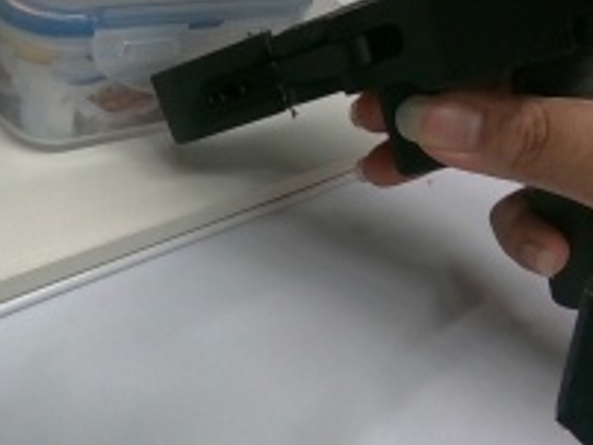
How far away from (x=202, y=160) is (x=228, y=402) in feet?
0.316

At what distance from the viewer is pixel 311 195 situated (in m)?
0.269

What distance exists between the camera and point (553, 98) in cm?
17.7

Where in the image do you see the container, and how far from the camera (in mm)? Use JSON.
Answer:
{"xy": [110, 10], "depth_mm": 189}

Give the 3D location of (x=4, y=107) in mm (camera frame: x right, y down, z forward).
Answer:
(-98, -39, 205)

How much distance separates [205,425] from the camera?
0.169 m

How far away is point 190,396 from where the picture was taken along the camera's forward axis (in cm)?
17.4

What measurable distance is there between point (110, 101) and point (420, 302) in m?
0.131

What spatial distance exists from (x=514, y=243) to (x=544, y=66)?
0.051m

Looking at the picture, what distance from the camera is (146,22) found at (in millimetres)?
199

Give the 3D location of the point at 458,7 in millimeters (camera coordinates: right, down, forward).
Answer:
(37, -50, 163)

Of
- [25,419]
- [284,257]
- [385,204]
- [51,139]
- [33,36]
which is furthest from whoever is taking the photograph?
[385,204]

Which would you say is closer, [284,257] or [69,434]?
[69,434]

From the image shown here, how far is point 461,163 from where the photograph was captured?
182 mm

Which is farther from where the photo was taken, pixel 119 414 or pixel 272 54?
pixel 272 54

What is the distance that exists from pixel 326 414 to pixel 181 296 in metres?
0.058

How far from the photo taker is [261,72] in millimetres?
192

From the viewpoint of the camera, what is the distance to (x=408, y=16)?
168 millimetres
